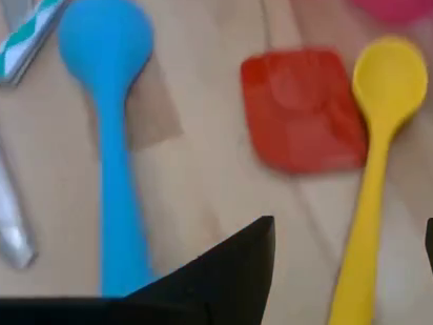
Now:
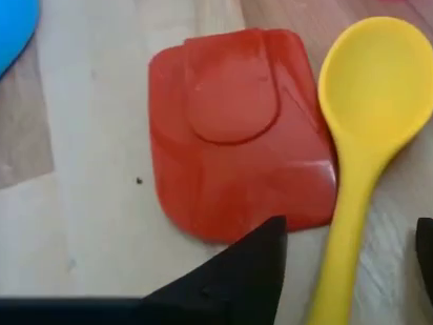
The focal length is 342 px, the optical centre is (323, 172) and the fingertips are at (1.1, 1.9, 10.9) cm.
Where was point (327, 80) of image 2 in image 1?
[359, 79]
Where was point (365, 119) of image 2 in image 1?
[382, 102]
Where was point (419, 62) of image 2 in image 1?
[414, 68]
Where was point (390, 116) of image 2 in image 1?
[398, 101]
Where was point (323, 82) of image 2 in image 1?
[357, 80]
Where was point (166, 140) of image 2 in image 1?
[259, 112]
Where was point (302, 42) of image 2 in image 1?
[339, 56]
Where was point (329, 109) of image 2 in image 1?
[360, 94]
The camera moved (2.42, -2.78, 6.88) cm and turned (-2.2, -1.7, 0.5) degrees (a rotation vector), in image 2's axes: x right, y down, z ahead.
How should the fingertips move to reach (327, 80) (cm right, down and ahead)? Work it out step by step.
Same point in image 1: (359, 79)
Lens distortion: small
Without the rotation = (359, 79) rotated by (2.2, 1.7, -0.5) degrees = (369, 64)
Shift in x = 369 - 327 = 42 px
Pixels from centre = 369 - 323 = 46 px
Depth = (focal length * move right - pixels from centre * move ahead) / shift = (342 * 2.42 - 46 * 6.88) / 42 = (827.64 - 316.48) / 42 = 511.16 / 42 = 12.2 cm
Right of the camera = (x - centre x) * depth / focal length = (327 - 323) * 12.2 / 342 = 0.1 cm
Down from the camera = (y - centre y) * depth / focal length = (80 - 172) * 12.2 / 342 = -3.3 cm
From the fingertips = (right, down, depth) - fingertips = (0.1, -3.3, 12.2) - (1.1, 1.9, 10.9) = (-1.0, -5.2, 1.3) cm
Would closing now pinch that exact spot? no
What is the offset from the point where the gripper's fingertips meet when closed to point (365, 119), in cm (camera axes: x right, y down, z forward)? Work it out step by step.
Same point in image 1: (382, 102)
Lens distortion: small
Without the rotation = (382, 102) rotated by (2.2, 1.7, -0.5) degrees = (392, 87)
Shift in y = 87 - 119 = -32 px
Pixels from centre = 87 - 172 = -85 px
Depth = (focal length * move down - pixels from centre * move ahead) / shift = (342 * (-2.78) - (-85) * 6.88) / (-32) = (-950.76 - (-584.8)) / (-32) = -365.96 / (-32) = 11.4 cm
Right of the camera = (x - centre x) * depth / focal length = (365 - 323) * 11.4 / 342 = 1.4 cm
Down from the camera = (y - centre y) * depth / focal length = (119 - 172) * 11.4 / 342 = -1.8 cm
From the fingertips = (right, down, depth) - fingertips = (1.4, -1.8, 11.4) - (1.1, 1.9, 10.9) = (0.3, -3.7, 0.5) cm
Would closing now pinch that exact spot? no
